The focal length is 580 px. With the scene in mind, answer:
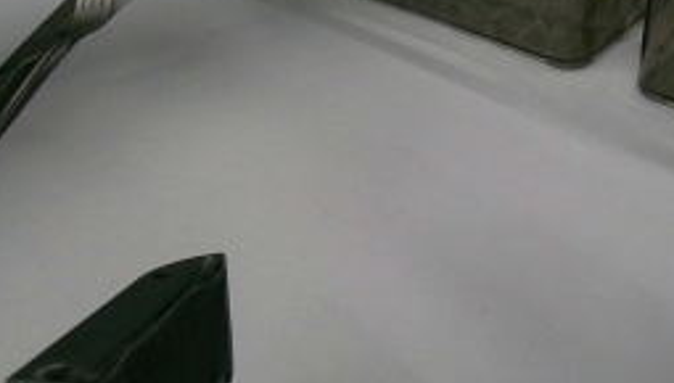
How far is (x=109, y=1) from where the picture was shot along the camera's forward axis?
37.5 cm

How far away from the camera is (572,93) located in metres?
0.21

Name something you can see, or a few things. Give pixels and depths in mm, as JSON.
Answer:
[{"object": "fork", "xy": [3, 77], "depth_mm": 323}]

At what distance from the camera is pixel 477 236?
0.17 m

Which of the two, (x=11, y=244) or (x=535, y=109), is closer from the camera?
(x=535, y=109)

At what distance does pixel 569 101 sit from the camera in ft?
0.68

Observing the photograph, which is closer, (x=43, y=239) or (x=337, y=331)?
(x=337, y=331)

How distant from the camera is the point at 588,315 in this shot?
0.14 m

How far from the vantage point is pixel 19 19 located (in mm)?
397

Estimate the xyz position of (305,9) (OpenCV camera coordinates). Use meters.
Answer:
(-0.015, -0.095, 0.316)

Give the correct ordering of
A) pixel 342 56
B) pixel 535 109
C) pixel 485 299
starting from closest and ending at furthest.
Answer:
pixel 485 299, pixel 535 109, pixel 342 56

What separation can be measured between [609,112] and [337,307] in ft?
0.39

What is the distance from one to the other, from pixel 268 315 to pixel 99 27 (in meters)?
0.26

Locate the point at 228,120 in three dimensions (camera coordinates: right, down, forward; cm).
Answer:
(-4.5, -3.0, 25.6)

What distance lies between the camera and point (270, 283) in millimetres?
182

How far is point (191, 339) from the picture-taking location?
0.247 ft

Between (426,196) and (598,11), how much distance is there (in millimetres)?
104

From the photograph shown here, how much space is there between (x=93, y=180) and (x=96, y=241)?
1.48 inches
